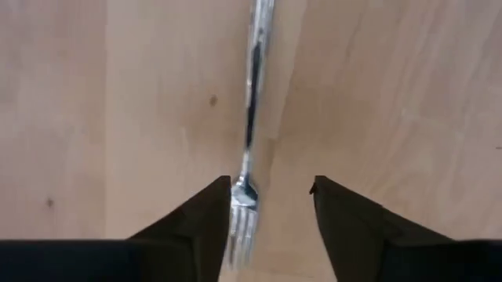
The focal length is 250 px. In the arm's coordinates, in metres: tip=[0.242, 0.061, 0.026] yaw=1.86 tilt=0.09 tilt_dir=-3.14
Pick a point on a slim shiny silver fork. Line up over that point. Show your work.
Slim shiny silver fork: pixel (249, 149)
Where the gripper would land: (269, 160)
Offset right in the picture ≈ -0.012 m
Offset up in the picture ≈ 0.007 m
Picture right, in the arm's axes = (cos(yaw), sin(yaw)) = (cos(1.86), sin(1.86)) = (-0.285, 0.958)
Picture up, in the arm's axes = (-sin(yaw), cos(yaw)) = (-0.958, -0.285)
Move = offset right · picture right + offset up · picture up = -0.012 · (-0.285, 0.958) + 0.007 · (-0.958, -0.285) = (-0.003, -0.013) m
New position = tip + move = (0.242, 0.061) + (-0.003, -0.013) = (0.239, 0.048) m
Length of the move = √((-0.003)² + (-0.013)²) = 0.013 m
Lined up already (within 0.02 m)? 0.013 < 0.02, so yes
